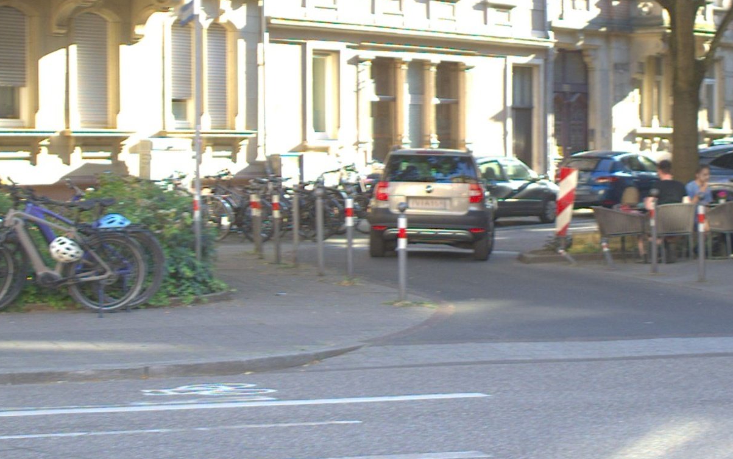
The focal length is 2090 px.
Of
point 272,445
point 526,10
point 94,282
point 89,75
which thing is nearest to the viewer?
point 272,445

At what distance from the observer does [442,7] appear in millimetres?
46741

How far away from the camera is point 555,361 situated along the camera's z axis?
1678 cm

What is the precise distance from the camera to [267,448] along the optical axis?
11.0 meters

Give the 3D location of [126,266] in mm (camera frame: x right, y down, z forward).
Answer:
(-2179, 334, 18880)

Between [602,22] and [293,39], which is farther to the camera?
[602,22]

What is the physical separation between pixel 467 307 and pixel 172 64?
18987 mm

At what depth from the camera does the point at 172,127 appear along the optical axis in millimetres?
38642

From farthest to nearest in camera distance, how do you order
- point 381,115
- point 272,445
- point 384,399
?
point 381,115, point 384,399, point 272,445

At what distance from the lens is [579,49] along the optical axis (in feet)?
174

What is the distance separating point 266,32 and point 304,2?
4.74 ft

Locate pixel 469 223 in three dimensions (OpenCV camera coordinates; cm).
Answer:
(148, -8, 3017)

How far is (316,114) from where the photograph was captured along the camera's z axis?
140 ft

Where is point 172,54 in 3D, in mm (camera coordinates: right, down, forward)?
(-3601, -3229, 38609)

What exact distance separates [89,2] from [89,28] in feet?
2.59

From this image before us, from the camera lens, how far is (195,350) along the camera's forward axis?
16.6 m

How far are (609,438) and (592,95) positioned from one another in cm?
4254

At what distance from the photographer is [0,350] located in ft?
53.6

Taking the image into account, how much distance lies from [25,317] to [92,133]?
1817 cm

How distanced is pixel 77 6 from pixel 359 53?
9175 millimetres

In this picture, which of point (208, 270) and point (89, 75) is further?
point (89, 75)

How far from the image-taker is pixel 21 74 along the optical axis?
117ft

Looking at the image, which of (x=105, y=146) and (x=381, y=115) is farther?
(x=381, y=115)
